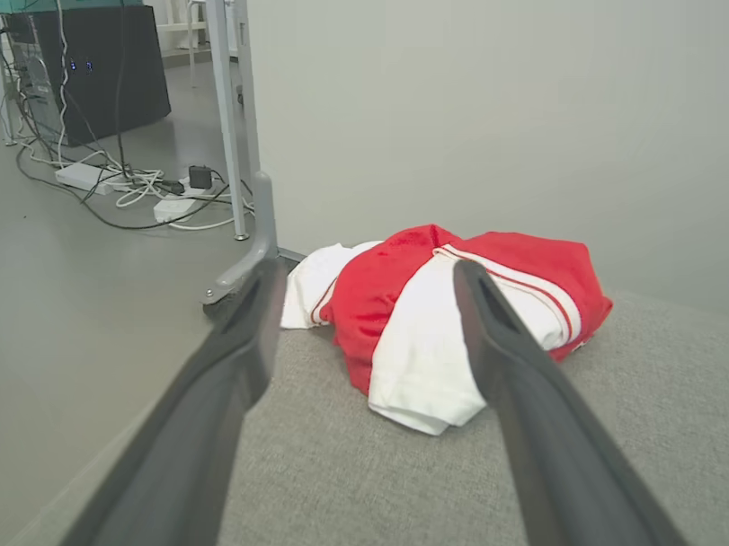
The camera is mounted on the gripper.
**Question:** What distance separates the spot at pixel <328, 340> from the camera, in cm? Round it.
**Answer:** Roughly 32 cm

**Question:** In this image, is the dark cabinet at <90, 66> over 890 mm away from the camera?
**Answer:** Yep

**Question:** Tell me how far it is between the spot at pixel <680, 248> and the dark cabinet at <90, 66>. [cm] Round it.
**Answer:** Roughly 167 cm

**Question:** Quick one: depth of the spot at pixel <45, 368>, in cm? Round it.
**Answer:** Roughly 77 cm

